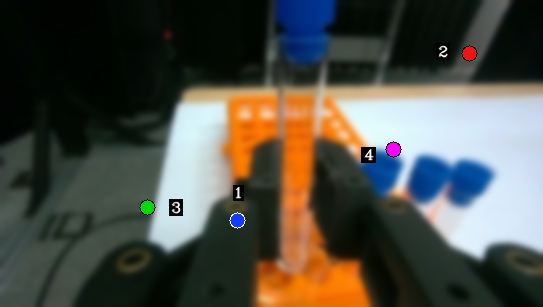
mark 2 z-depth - 2378mm.
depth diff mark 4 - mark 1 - 280mm.
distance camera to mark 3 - 1052mm.
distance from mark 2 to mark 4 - 2702mm.
